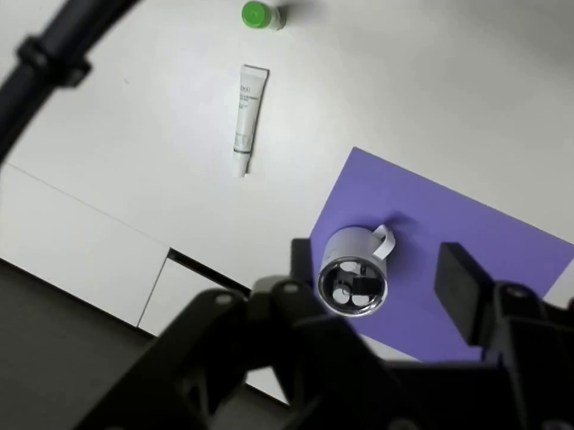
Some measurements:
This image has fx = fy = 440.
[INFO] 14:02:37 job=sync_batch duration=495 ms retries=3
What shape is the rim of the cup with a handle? Round, like a circle
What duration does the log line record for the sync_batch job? 495 ms
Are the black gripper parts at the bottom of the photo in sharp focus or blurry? The black gripper parts at the bottom are blurry.
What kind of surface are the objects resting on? They are on a flat white surface, part of which is covered by a purple sheet.
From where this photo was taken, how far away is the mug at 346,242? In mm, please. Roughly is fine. 553 mm
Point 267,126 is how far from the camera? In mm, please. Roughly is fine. 575 mm
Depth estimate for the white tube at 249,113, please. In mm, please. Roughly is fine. 561 mm
